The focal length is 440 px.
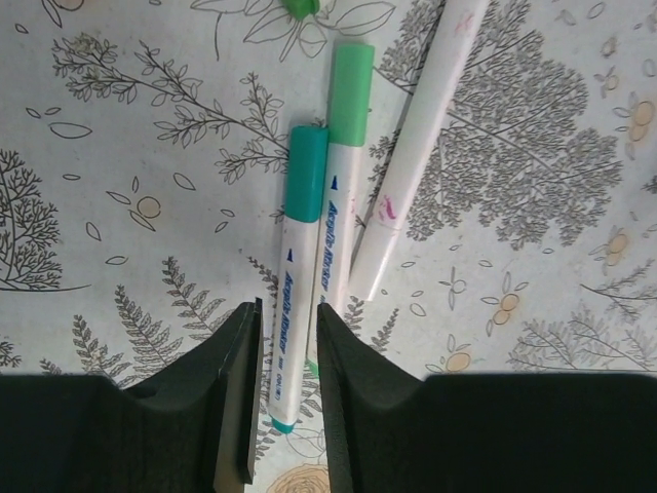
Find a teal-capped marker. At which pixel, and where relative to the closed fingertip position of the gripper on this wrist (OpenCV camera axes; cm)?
(300, 257), offset (0.4, -1.6, 0.8)

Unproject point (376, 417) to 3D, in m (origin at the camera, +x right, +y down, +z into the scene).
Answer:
(0.005, 0.017, 0.045)

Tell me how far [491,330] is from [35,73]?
0.205 m

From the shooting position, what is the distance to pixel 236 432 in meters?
0.089

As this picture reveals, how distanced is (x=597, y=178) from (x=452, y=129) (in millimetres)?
80

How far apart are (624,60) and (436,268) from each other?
10.9 cm

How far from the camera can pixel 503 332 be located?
0.216m

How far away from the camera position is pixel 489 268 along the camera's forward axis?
0.199m

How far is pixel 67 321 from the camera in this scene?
14.4cm

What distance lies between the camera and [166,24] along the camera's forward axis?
0.406 ft

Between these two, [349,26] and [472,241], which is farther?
[472,241]

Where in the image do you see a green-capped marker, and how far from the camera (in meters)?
(348,154), 0.146 meters

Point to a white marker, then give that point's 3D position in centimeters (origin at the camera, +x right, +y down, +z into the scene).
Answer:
(411,154), at (2.8, -3.2, 15.5)

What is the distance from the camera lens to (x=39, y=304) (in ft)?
0.456

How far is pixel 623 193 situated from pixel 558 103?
2.42 inches

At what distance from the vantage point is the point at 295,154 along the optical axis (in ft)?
0.476

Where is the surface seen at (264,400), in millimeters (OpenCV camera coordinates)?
(-27, 65, 185)

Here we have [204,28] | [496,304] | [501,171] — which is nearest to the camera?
[204,28]

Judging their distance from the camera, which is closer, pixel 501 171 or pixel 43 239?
pixel 43 239

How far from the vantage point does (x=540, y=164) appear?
187 mm
